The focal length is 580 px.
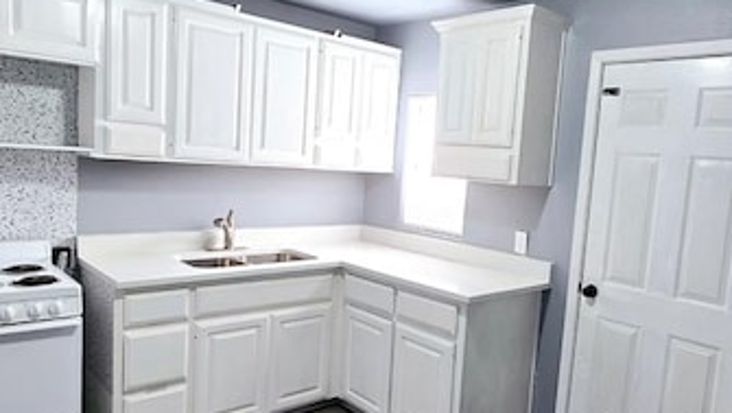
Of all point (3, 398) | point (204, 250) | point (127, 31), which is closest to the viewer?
point (3, 398)

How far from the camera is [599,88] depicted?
2.83 meters

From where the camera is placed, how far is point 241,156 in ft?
11.0

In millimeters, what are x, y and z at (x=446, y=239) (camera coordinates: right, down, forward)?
(527, 211, 3647)

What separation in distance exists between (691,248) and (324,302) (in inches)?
76.2

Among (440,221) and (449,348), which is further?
(440,221)

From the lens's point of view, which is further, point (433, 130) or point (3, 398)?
point (433, 130)

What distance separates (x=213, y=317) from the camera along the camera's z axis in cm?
295

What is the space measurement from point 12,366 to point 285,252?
162cm

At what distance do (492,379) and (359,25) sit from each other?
2.55 metres

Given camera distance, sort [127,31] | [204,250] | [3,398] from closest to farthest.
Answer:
[3,398]
[127,31]
[204,250]

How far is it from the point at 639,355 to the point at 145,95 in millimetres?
2698

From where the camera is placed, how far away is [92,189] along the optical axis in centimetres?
316

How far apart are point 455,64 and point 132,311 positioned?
2022mm

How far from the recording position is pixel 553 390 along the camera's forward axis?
301cm

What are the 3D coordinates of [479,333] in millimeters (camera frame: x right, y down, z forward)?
(565, 620, 2784)

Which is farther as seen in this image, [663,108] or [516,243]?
[516,243]

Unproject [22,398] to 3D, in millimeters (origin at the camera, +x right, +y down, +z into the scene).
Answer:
(-1341, 766, 2428)

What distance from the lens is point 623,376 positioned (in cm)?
272

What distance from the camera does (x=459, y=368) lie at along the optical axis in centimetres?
273

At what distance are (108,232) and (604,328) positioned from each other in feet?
8.58

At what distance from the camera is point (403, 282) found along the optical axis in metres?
2.99

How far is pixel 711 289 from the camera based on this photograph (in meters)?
2.40
